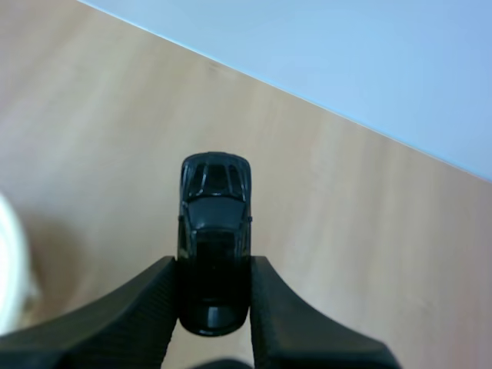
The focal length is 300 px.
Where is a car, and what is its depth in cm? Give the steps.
Position in the image: (216, 208)
Edge pixels: (211, 335), (217, 152)
Size in pixels = √((217 − 211)² + (335 − 152)²) = 183 px
Physical size ≈ 6.6 cm
Depth = focal length × physical size ÷ size in pixels = 300 × 6.6 ÷ 183 = 10.8 cm
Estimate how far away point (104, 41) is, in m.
0.30
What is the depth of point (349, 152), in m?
0.31
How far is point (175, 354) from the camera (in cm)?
21.7
